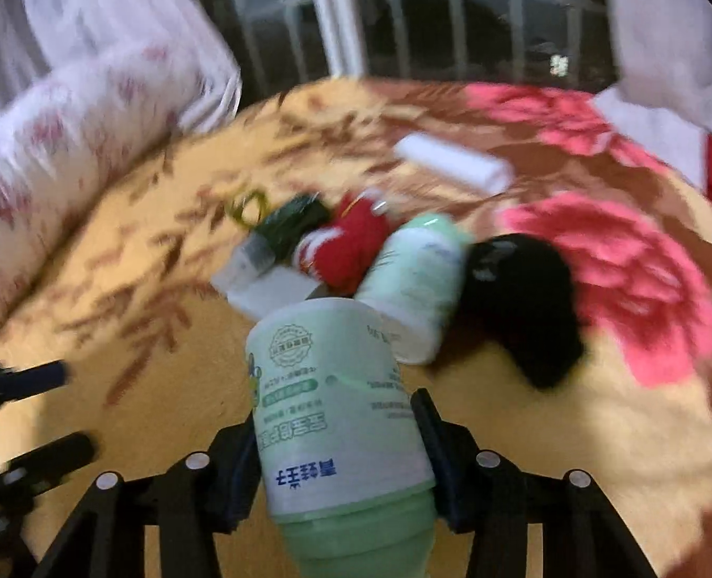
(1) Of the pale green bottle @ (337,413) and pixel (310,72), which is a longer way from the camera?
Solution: Pixel (310,72)
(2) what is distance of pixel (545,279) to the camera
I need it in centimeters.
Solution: 12.8 centimeters
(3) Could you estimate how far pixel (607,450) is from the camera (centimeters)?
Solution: 10.3 centimeters
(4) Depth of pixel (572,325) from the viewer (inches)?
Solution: 4.8 inches
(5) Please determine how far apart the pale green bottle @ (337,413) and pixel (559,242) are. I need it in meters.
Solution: 0.202 meters
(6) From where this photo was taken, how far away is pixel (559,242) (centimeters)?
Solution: 19.3 centimeters
